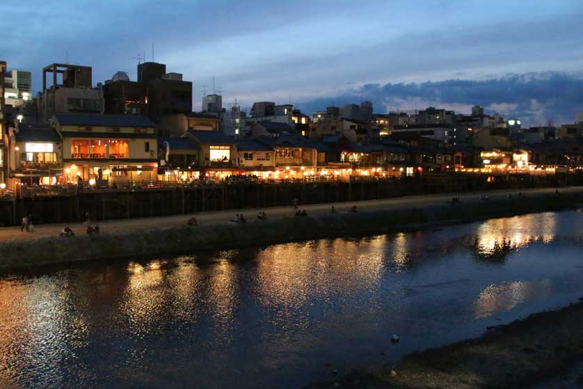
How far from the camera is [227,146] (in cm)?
6125

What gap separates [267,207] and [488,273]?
27.1m

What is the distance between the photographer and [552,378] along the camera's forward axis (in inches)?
664

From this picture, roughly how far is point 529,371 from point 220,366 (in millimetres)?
10649

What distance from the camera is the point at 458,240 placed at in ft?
145

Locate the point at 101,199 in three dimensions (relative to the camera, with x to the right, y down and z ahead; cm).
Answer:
(-1573, 40, 4238)

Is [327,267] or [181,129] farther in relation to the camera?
[181,129]

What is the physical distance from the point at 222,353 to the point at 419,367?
723cm

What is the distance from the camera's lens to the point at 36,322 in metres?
22.4

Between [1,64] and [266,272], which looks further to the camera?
[1,64]

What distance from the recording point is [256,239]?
136ft

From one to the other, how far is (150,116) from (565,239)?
179 feet

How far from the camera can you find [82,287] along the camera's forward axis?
27781 millimetres

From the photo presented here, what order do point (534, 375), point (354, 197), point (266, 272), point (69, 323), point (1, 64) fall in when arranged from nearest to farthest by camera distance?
point (534, 375), point (69, 323), point (266, 272), point (1, 64), point (354, 197)

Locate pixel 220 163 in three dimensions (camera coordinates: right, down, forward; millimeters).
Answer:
(-8307, -3601, 60094)

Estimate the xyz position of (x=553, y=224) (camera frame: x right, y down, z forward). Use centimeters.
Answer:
(2817, 322, 5494)

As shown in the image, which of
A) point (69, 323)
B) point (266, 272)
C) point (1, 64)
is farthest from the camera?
point (1, 64)

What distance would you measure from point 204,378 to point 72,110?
2163 inches

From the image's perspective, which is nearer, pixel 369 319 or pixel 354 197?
pixel 369 319

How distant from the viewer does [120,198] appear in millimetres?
43406

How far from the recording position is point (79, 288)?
27.6 meters

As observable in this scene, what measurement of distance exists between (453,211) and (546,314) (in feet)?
121

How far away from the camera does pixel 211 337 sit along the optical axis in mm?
20922
